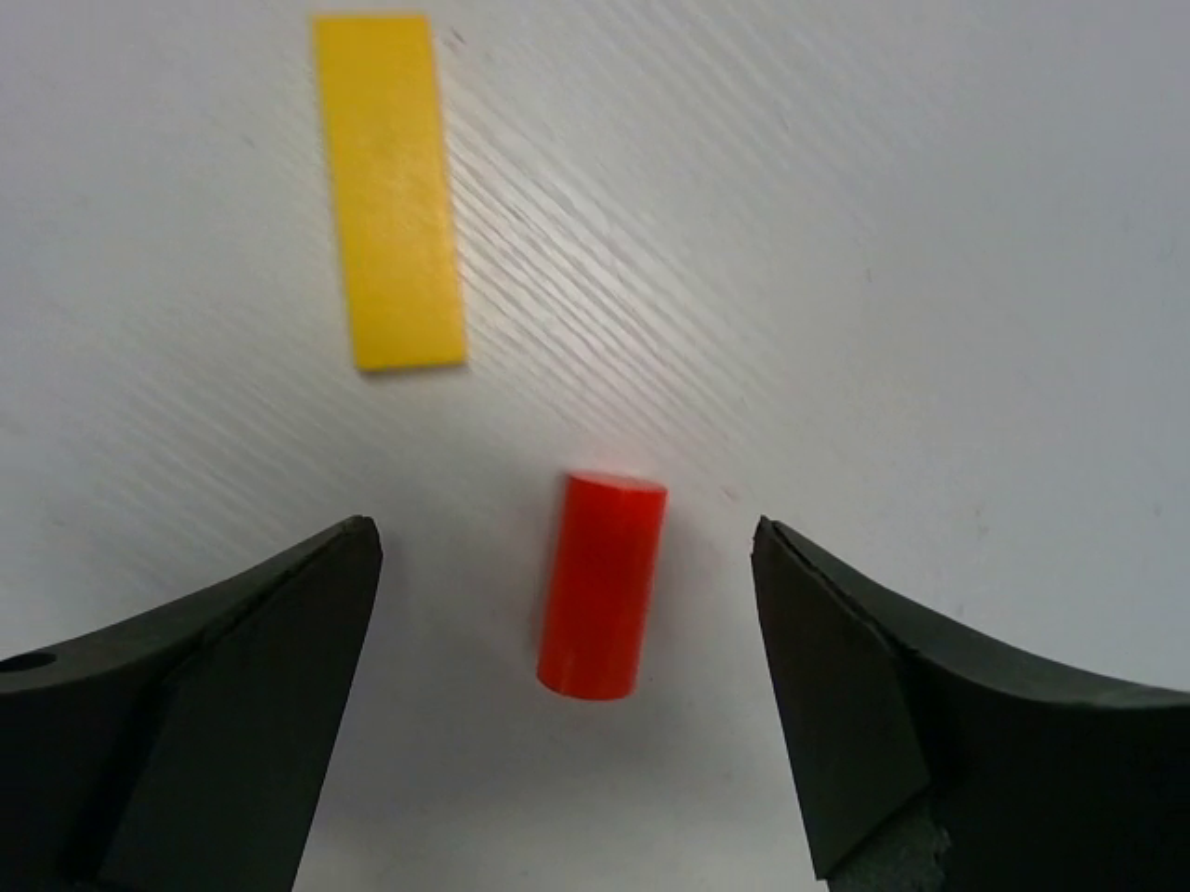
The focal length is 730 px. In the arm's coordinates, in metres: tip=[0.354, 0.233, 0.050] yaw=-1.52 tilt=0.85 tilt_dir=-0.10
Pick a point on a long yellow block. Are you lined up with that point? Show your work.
Long yellow block: pixel (387, 192)
Where the gripper would land if lowered straight down: (547, 516)
Offset right in the image ≈ -0.036 m
Offset up in the image ≈ 0.074 m
Image right, in the arm's axes = (cos(yaw), sin(yaw)) = (cos(-1.52), sin(-1.52)) = (0.051, -0.999)
Image up, in the arm's axes = (-sin(yaw), cos(yaw)) = (0.999, 0.051)
Move = offset right * image right + offset up * image up = -0.036 * (0.051, -0.999) + 0.074 * (0.999, 0.051) = (0.072, 0.040) m
Goal = tip + move = (0.354, 0.233) + (0.072, 0.040) = (0.426, 0.273) m
Length of the move = sqrt(0.072^2 + 0.040^2) = 0.082 m
Lined up (within 0.02 m)? 0.082 >= 0.02, so no
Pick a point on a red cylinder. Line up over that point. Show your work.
Red cylinder: pixel (605, 582)
Where the gripper would land if lowered straight down: (547, 516)
Offset right in the image ≈ 0.012 m
Offset up in the image ≈ -0.014 m
Image right, in the arm's axes = (cos(yaw), sin(yaw)) = (cos(-1.52), sin(-1.52)) = (0.051, -0.999)
Image up, in the arm's axes = (-sin(yaw), cos(yaw)) = (0.999, 0.051)
Move = offset right * image right + offset up * image up = 0.012 * (0.051, -0.999) + (-0.014) * (0.999, 0.051) = (-0.013, -0.013) m
Goal = tip + move = (0.354, 0.233) + (-0.013, -0.013) = (0.341, 0.220) m
Length of the move = sqrt((-0.013)^2 + (-0.013)^2) = 0.018 m
Lined up already (within 0.02 m)? 0.018 < 0.02, so yes
